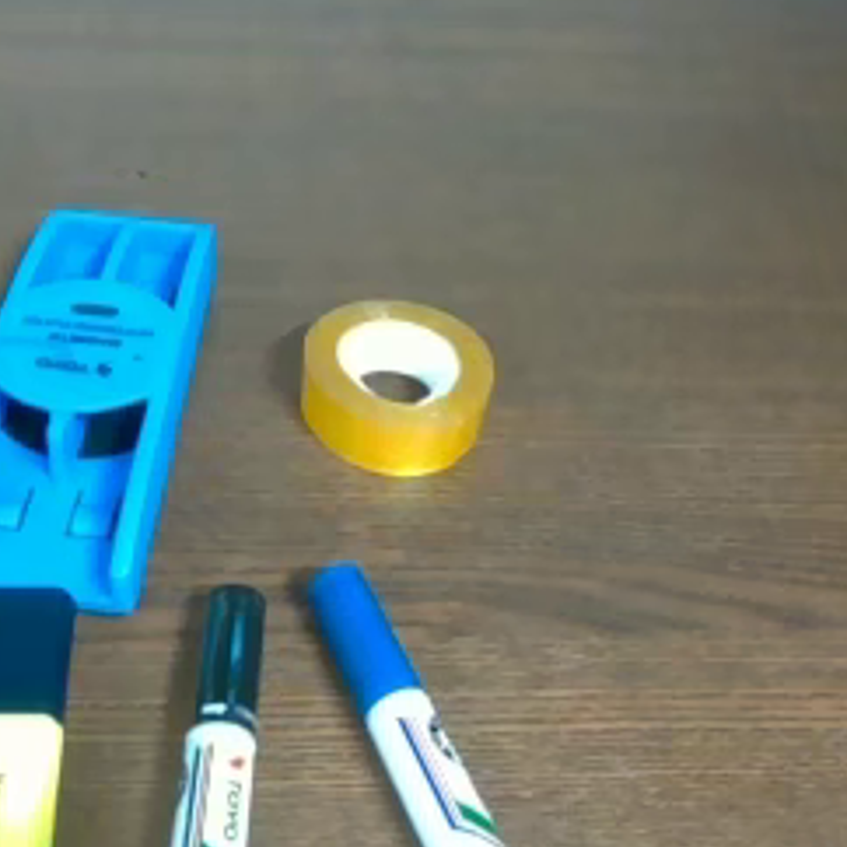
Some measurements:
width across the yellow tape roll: 5 centimetres
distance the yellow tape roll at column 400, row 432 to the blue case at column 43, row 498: 10 centimetres
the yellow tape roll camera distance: 31 centimetres
